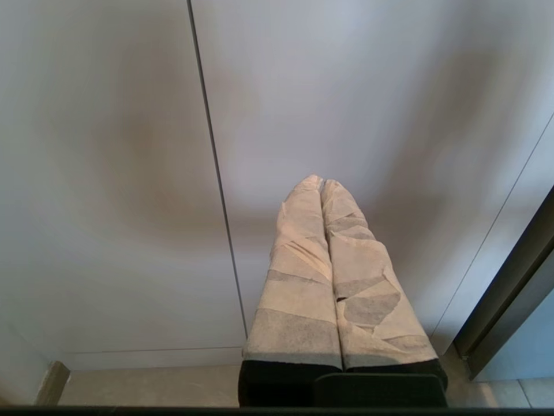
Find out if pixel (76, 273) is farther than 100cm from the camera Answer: No
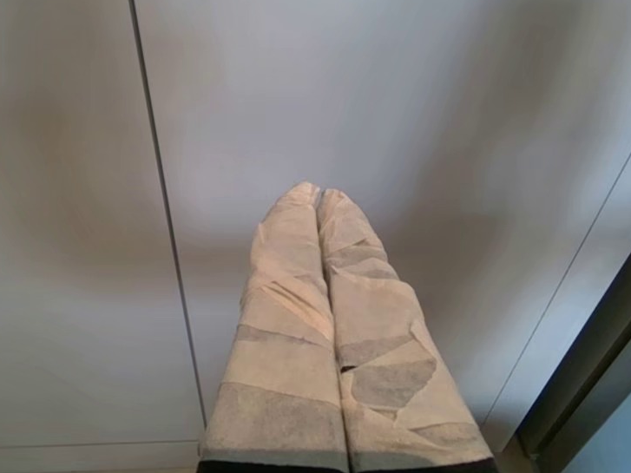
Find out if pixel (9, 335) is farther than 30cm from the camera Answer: Yes
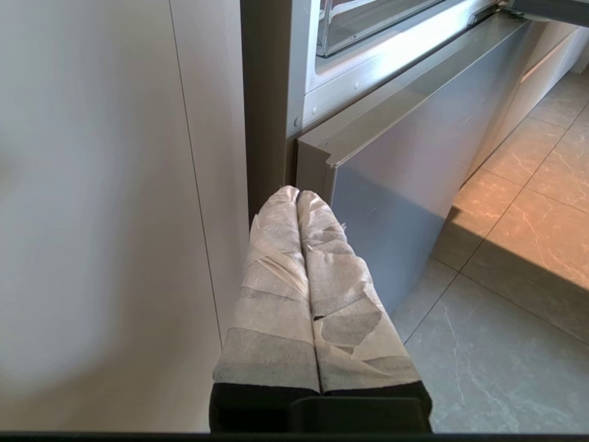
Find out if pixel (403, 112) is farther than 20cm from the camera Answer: Yes
